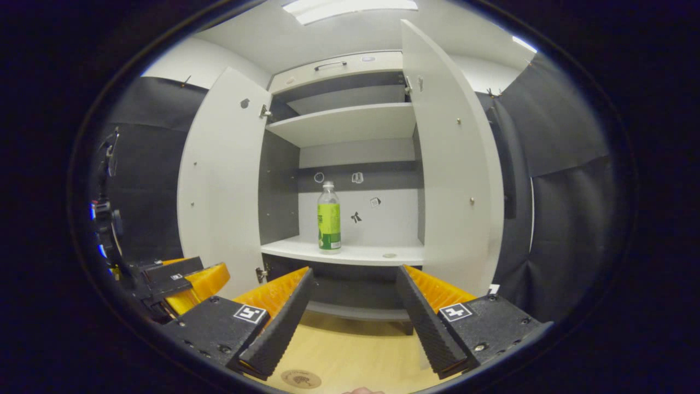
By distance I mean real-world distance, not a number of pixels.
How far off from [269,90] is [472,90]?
0.663 metres

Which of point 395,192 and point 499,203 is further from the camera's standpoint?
point 395,192

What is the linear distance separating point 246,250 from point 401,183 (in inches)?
22.19

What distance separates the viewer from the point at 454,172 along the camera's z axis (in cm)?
18.4

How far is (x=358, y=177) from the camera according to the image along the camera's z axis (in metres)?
0.653

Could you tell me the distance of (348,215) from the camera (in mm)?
665

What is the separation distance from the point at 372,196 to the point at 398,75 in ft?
1.619

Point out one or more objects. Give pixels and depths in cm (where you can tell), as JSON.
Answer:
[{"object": "coaster", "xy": [300, 378]}, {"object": "bottle", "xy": [329, 218], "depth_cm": 44.8}]

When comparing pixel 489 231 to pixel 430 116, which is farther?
pixel 430 116

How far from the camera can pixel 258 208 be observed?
0.491m

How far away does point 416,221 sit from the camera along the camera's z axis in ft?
1.916

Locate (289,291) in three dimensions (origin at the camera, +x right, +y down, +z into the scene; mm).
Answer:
(-44, 72, 104)

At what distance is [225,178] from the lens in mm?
361

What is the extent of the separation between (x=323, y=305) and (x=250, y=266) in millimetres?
305

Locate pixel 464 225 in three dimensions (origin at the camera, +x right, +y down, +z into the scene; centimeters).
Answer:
(12.3, 3.0, 16.0)

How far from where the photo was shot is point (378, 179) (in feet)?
2.064

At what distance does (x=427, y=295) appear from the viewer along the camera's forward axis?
92mm

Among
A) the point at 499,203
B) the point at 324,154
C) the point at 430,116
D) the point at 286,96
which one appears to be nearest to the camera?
the point at 499,203
